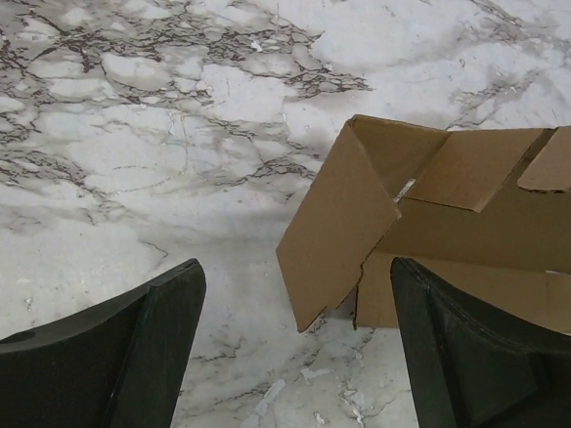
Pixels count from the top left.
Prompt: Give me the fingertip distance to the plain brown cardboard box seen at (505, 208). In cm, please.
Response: Straight-line range from the fingertips to the plain brown cardboard box: 14.0 cm.

